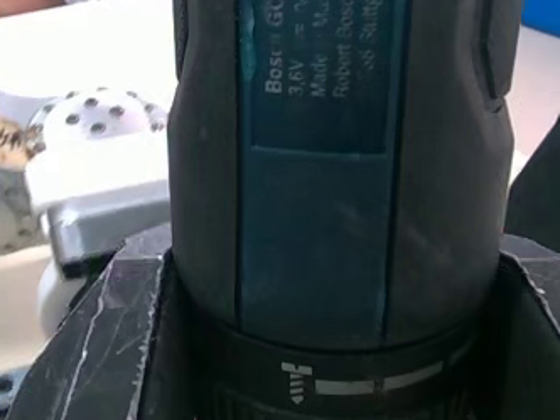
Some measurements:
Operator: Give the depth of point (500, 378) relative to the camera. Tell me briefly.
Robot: About 7.9 cm.
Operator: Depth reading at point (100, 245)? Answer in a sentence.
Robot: Its depth is about 14.5 cm.
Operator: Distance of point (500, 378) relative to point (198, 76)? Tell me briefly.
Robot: approx 4.9 cm
